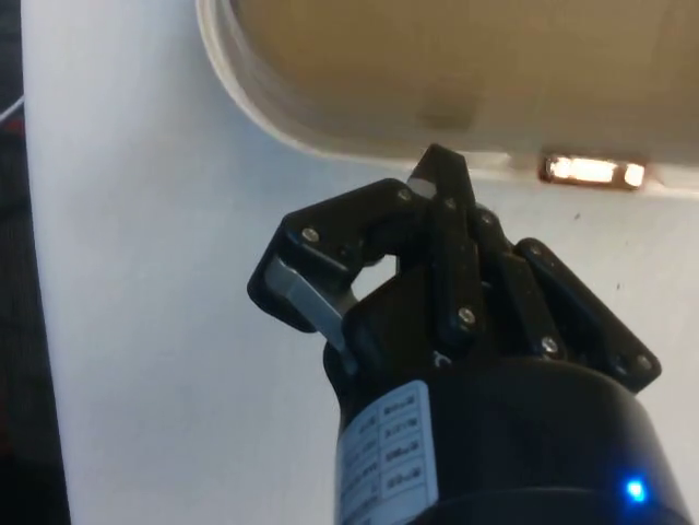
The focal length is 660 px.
> Is the surface at (x=299, y=298) nearer to the point the photo was taken from than the surface at (x=304, y=353)? (Y/N)
Y
> What's the spatial distance between the surface at (x=213, y=478) and the surface at (x=15, y=54)? Round it.
107 cm
> How long would a straight line from the surface at (x=108, y=434) to the surface at (x=217, y=501) be? Round it.
11 cm
